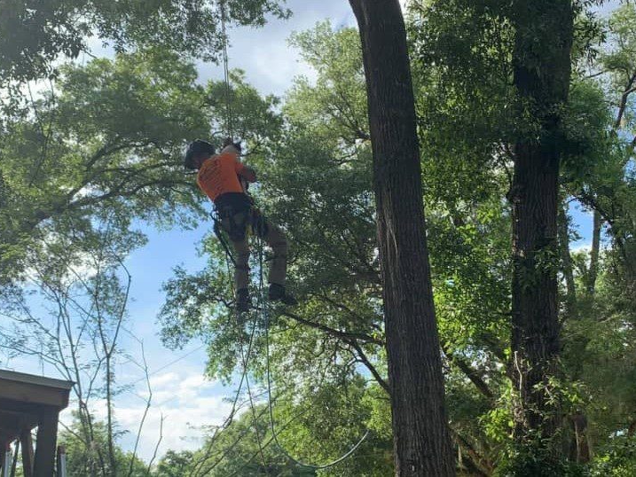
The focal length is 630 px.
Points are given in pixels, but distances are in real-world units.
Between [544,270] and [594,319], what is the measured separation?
6.71 m

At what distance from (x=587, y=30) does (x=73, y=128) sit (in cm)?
1028

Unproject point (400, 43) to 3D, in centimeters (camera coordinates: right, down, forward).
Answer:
(68, -161, 515)

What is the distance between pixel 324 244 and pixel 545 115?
557 cm

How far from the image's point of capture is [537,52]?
5632mm

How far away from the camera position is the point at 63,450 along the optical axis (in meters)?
4.74

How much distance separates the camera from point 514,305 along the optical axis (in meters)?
5.41

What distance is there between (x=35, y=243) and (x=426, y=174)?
7007 millimetres

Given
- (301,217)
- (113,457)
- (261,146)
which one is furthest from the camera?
(261,146)

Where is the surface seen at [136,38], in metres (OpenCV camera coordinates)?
(-2.44, -2.69, 8.45)

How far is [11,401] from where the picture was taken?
15.7 feet

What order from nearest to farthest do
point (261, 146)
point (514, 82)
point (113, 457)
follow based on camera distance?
1. point (113, 457)
2. point (514, 82)
3. point (261, 146)

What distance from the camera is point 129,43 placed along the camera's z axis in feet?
27.7

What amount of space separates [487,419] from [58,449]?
16.2 feet

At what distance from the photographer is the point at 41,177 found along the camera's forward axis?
462 inches

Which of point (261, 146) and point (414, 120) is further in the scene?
point (261, 146)

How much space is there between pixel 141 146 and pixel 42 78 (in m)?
6.96

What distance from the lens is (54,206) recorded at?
39.9ft

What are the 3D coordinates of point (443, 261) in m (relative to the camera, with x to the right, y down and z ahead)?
(1.90, 0.36, 9.45)

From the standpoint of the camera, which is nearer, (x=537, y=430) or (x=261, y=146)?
(x=537, y=430)

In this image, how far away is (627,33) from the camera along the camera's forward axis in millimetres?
14422

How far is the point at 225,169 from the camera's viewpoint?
5978mm

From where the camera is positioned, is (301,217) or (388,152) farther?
(301,217)
